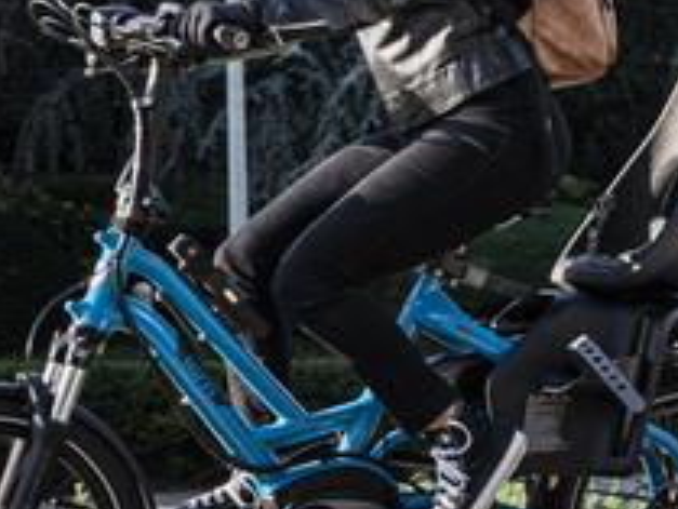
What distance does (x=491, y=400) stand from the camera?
500 centimetres

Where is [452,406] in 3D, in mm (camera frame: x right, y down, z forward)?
(214, 286, 4910)

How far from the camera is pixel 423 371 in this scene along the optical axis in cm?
491

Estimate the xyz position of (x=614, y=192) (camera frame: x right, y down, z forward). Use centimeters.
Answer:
(55, -12, 519)

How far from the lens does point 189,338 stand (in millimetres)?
4906

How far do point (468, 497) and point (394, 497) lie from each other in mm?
139

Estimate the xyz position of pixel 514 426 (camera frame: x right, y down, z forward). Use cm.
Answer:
(33, 33, 500)

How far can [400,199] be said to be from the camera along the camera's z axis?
15.9ft

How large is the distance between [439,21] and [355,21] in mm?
288

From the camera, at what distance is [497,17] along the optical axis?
16.4ft

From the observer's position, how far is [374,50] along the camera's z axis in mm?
5075

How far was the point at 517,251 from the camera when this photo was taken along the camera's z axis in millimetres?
23605

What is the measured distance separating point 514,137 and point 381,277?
0.37 meters

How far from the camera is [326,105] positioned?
21.6m

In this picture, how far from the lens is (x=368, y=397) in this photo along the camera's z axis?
4.96 metres
